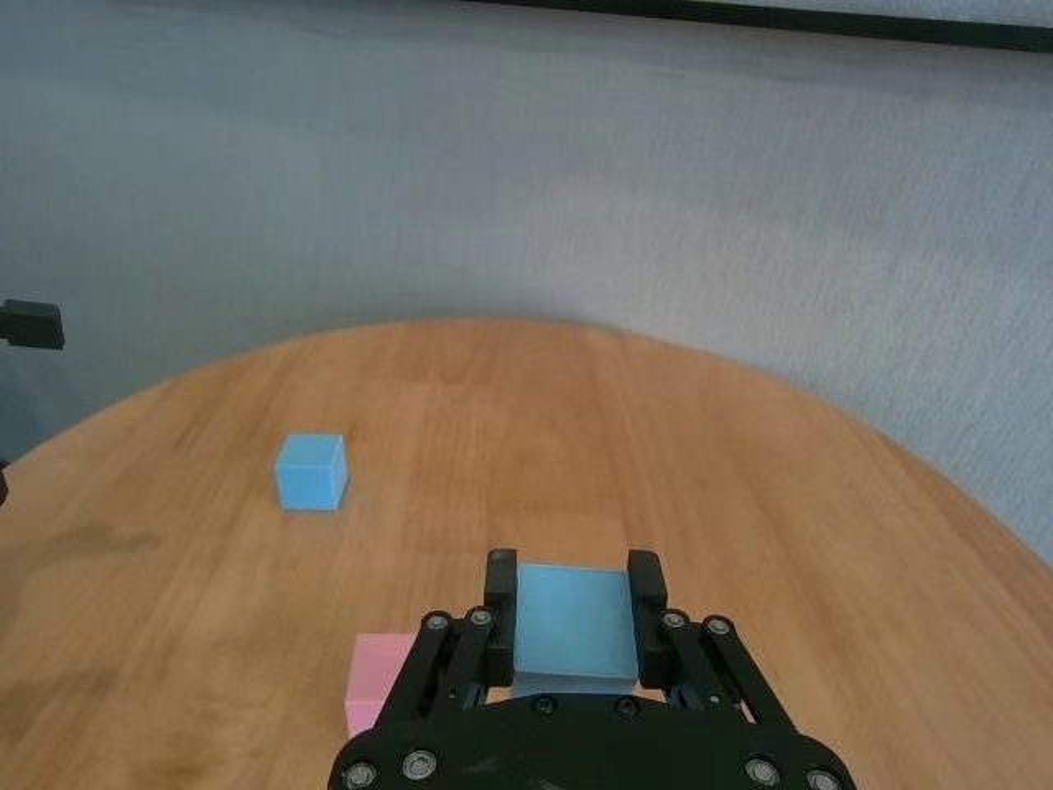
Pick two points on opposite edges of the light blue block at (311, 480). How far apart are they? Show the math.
Physical span: about 4.3 cm
Opposite edges: (311, 433), (311, 511)
Span in the image = 511 - 433 = 78 px
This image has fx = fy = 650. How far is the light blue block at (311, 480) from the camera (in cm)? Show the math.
Distance from the camera = focal length * physical span / span in the image = 650 * 4.3 / 78 = 35.8 cm
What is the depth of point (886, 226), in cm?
44.0
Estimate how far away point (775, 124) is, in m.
0.442
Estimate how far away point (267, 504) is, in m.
0.361
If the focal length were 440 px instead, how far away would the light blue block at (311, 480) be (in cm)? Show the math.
Distance from the camera = focal length * physical span / span in the image = 440 * 4.3 / 78 = 24.3 cm
